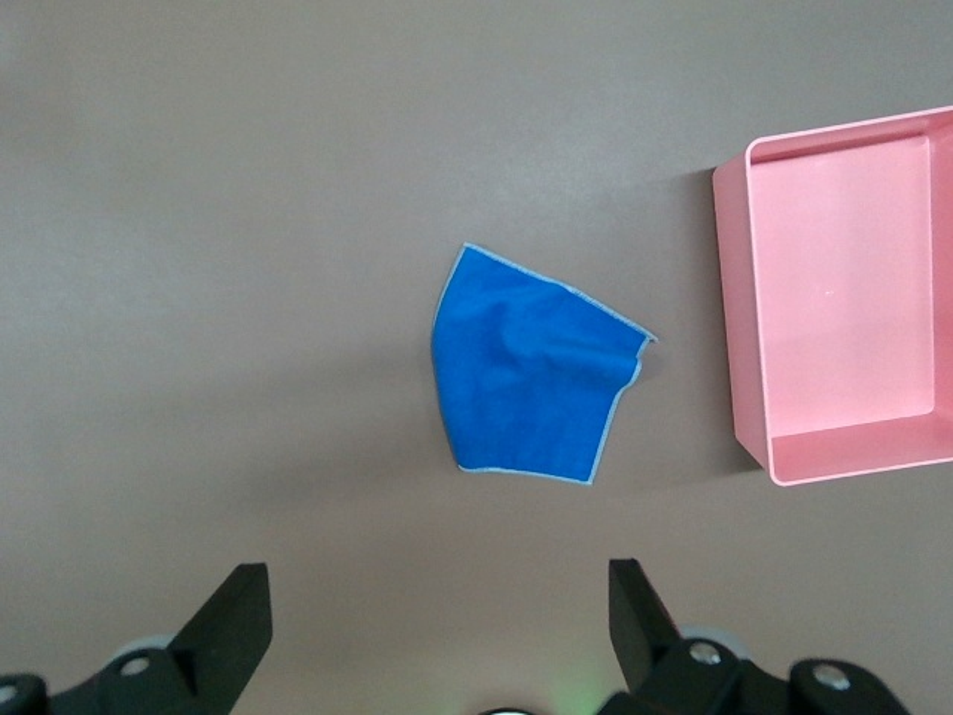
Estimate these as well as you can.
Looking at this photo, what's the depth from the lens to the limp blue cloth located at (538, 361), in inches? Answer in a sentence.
From where the picture was taken, the limp blue cloth located at (538, 361) is about 24.0in away.
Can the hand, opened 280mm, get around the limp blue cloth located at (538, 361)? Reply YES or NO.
YES
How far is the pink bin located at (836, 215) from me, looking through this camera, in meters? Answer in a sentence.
The pink bin located at (836, 215) has a depth from the camera of 0.594m.
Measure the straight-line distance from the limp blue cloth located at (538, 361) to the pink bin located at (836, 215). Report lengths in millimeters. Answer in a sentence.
In the real scene, the limp blue cloth located at (538, 361) and the pink bin located at (836, 215) are separated by 344mm, point to point.
